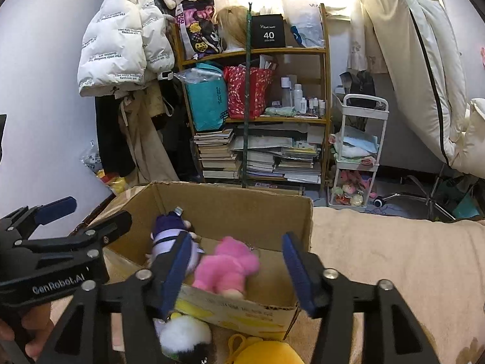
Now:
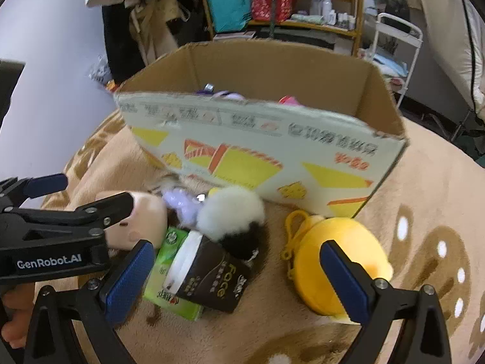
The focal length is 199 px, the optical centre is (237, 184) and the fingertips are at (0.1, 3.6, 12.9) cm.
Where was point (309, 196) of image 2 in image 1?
[242, 328]
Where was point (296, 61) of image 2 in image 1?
[241, 205]
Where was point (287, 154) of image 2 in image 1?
[213, 309]
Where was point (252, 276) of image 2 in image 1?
out of view
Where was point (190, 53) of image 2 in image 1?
[156, 189]
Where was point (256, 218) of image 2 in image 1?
[201, 341]
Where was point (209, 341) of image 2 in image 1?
out of view
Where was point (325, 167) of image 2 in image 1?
[244, 318]
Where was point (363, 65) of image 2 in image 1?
[301, 203]
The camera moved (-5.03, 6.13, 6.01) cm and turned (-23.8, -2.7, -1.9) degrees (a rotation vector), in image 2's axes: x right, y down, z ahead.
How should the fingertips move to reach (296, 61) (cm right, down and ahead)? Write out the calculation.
Same point in image 1: (241, 205)
Lens distortion: too large to triangulate
Estimated depth ≈ 19.1 cm
Right of the camera ≈ 6.9 cm
Down from the camera ≈ -14.3 cm
From the fingertips = (right, down, depth) - fingertips = (6.9, -14.3, 19.1) - (0.1, 3.6, 12.9) = (6.8, -17.9, 6.2) cm
Between the fingers? no
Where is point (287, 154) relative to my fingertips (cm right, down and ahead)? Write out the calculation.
Same point in image 1: (213, 309)
Lens distortion: too large to triangulate
Estimated depth ≈ 13.1 cm
Right of the camera = (x - centre x) · depth / focal length = (287 - 237) · 13.1 / 199 = 3.3 cm
Down from the camera = (y - centre y) · depth / focal length = (154 - 184) · 13.1 / 199 = -2.0 cm
From the fingertips = (right, down, depth) - fingertips = (3.3, -2.0, 13.1) - (0.1, 3.6, 12.9) = (3.2, -5.6, 0.2) cm
Between the fingers? no
